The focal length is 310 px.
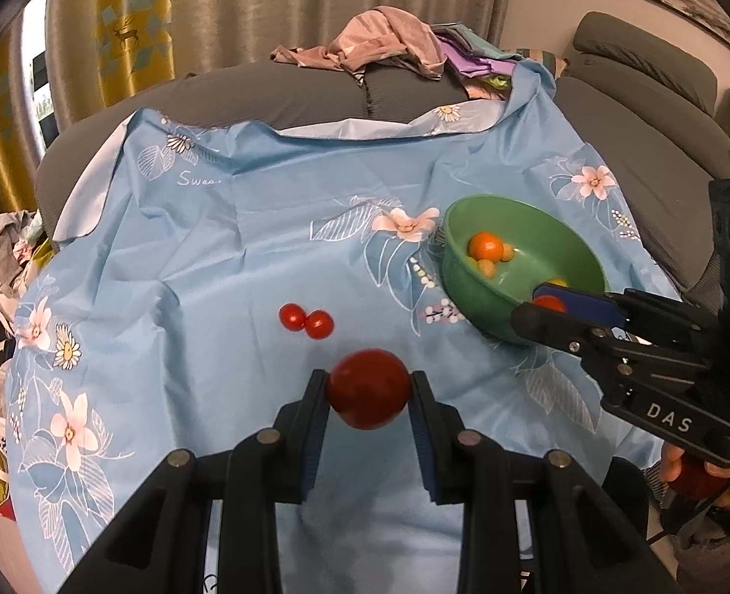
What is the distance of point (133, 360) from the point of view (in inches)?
9.63

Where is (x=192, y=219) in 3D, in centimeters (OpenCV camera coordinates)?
(-26.0, -11.7, 39.5)

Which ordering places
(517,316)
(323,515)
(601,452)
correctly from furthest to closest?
(601,452), (323,515), (517,316)

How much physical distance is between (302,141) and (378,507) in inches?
23.56

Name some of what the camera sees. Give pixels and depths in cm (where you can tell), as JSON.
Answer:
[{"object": "blue floral cloth", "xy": [222, 257], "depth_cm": 32.4}, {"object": "floor", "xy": [6, 549]}, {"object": "red tomato", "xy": [368, 396], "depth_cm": 10.2}, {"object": "green bowl", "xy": [475, 301], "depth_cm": 26.5}, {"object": "grey sofa", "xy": [658, 143]}]

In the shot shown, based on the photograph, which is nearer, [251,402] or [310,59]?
[251,402]

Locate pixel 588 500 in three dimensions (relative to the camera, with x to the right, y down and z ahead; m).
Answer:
(0.052, 0.048, 0.044)

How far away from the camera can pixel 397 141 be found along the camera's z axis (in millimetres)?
607

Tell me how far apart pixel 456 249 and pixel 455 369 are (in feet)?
0.365

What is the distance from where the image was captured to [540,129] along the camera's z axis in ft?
2.029

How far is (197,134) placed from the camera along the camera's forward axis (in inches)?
16.05

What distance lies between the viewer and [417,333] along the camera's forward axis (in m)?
0.303

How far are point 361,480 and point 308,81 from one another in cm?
67.4

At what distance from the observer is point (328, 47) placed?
53.8 centimetres

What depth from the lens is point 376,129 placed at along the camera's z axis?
0.569 meters

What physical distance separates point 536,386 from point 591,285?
14.8 centimetres

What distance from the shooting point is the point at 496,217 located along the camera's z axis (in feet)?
1.229

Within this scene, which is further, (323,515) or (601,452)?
(601,452)
